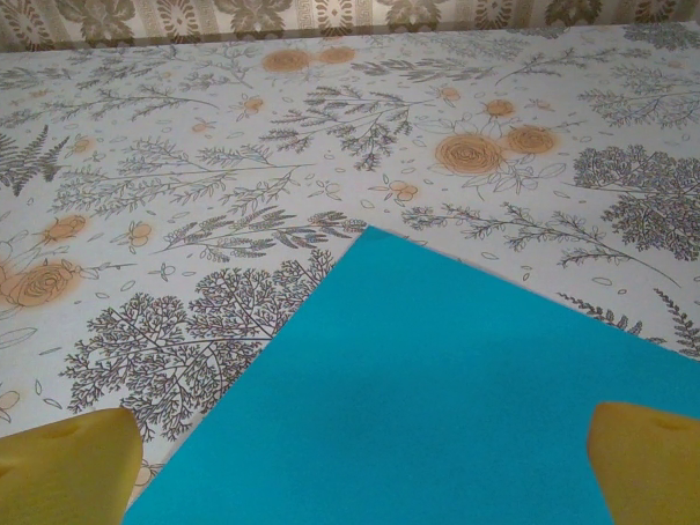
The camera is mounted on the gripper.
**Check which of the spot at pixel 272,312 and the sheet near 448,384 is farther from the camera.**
The spot at pixel 272,312.

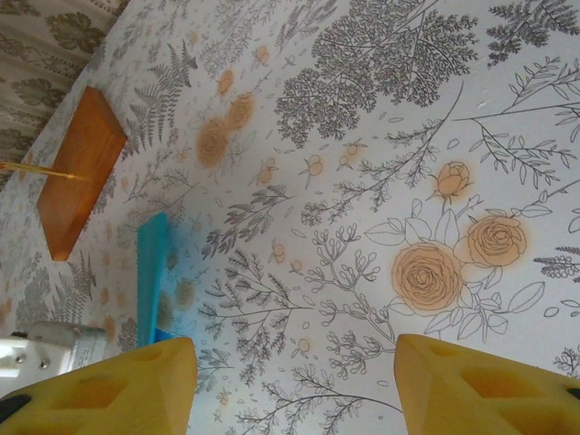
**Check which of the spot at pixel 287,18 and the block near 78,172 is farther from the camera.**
The block near 78,172.

